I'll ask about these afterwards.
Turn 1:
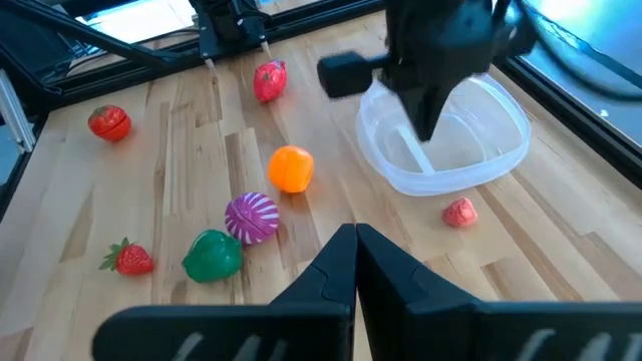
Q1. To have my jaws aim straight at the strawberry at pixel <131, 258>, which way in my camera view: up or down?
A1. Down.

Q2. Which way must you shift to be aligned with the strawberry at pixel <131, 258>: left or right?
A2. Left.

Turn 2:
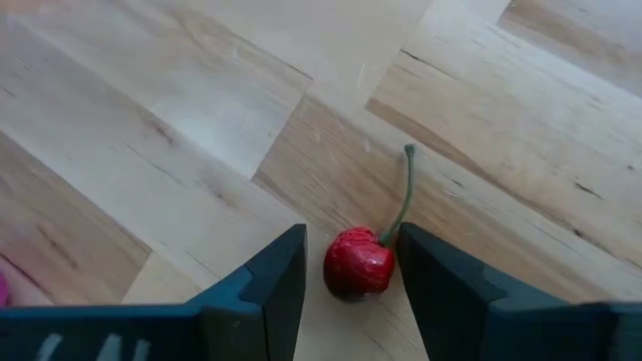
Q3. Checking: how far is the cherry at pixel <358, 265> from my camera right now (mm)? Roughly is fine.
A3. 102 millimeters.

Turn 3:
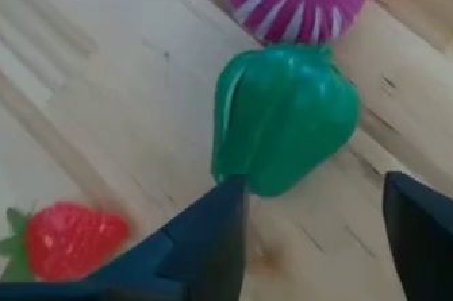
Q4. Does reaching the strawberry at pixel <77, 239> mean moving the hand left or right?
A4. Left.

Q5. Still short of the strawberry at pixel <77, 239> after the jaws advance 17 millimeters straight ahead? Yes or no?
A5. Yes.

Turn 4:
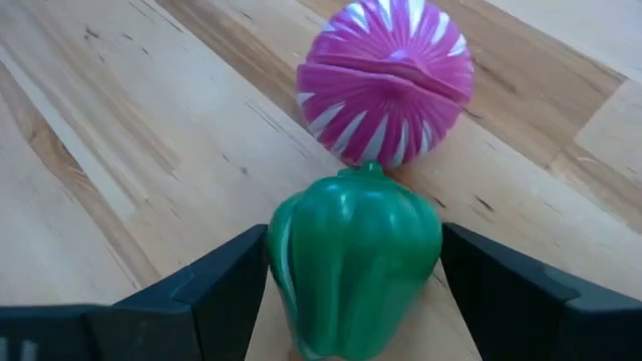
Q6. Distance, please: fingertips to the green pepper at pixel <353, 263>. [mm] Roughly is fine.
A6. 29 millimeters.

